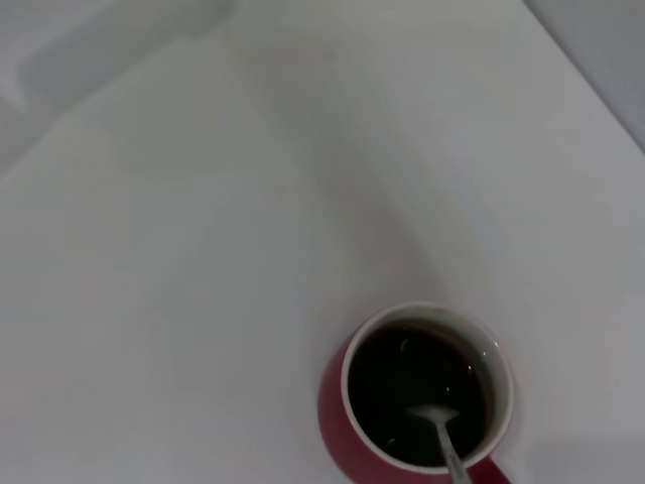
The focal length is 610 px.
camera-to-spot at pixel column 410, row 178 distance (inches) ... 16
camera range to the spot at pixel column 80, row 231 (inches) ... 15
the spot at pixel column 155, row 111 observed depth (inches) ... 17
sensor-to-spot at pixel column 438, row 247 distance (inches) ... 16
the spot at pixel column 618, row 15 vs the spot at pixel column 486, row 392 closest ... spot at pixel column 486, row 392
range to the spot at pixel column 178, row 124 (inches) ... 17
